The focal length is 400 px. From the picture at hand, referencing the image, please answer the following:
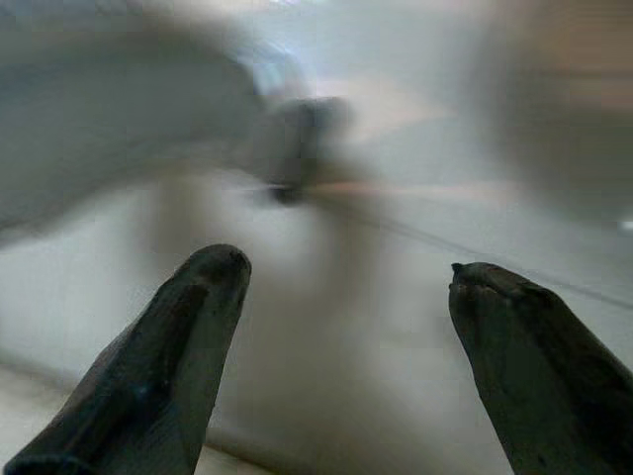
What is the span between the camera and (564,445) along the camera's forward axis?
0.06m

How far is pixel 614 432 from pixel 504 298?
0.03 metres

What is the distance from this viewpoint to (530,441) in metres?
0.07

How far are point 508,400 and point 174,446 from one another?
62 millimetres

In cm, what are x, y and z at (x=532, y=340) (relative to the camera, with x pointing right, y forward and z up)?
(3.7, 6.8, -1.8)

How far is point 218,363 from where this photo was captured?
8.5cm

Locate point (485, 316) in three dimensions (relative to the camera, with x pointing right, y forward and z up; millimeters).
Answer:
(36, 85, -18)

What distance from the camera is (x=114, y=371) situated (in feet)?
0.20

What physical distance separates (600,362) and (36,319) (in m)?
0.97

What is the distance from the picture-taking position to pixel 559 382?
0.206 feet

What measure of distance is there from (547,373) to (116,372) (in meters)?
0.07

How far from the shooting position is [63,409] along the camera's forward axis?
0.06m

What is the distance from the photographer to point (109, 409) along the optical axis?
0.185 ft

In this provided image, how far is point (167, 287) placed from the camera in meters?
0.08

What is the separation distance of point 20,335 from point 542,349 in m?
1.01

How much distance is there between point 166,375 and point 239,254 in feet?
0.14

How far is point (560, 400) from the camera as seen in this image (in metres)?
0.06

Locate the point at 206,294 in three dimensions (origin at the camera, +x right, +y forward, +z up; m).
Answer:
(-0.022, 0.079, -0.012)
